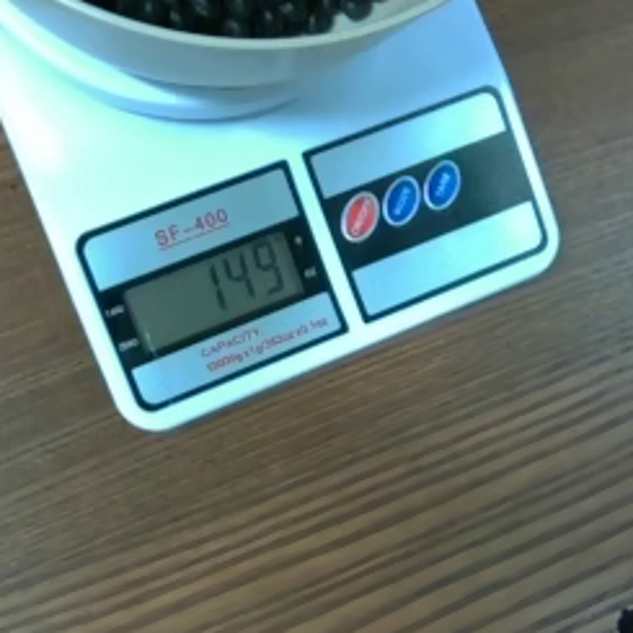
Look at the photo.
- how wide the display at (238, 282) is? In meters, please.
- 0.020 meters
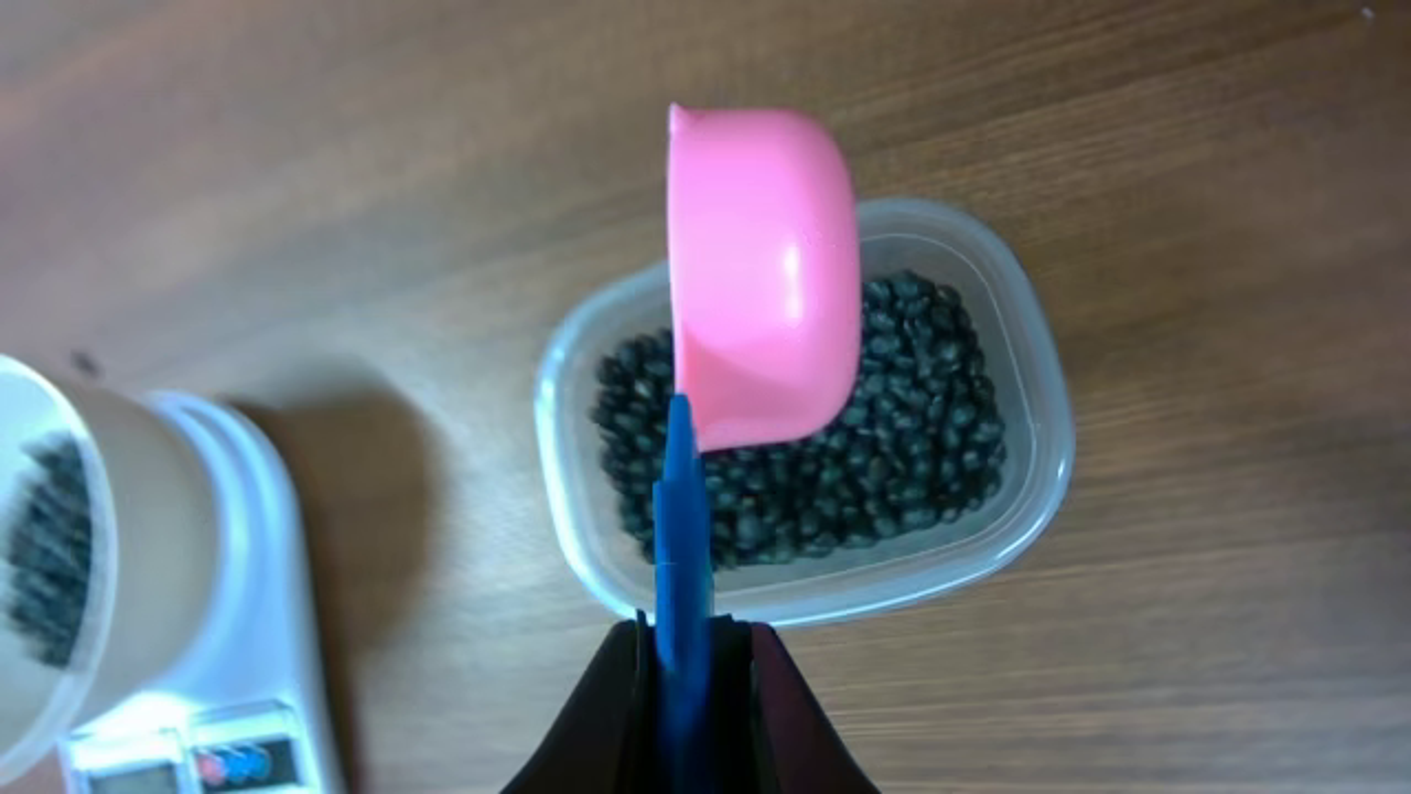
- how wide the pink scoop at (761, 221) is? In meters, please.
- 0.035 meters
